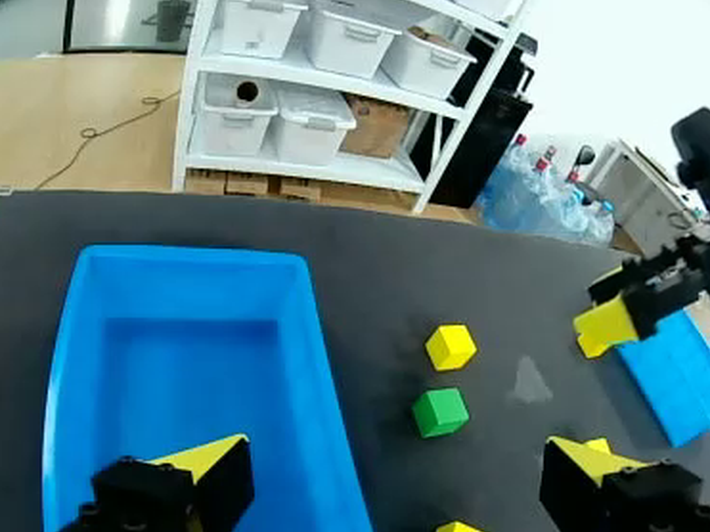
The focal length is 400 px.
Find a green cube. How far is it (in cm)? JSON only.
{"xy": [439, 412], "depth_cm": 30.2}
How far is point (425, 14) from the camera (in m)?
1.581
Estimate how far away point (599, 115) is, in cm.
224.1
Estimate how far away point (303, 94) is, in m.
1.479
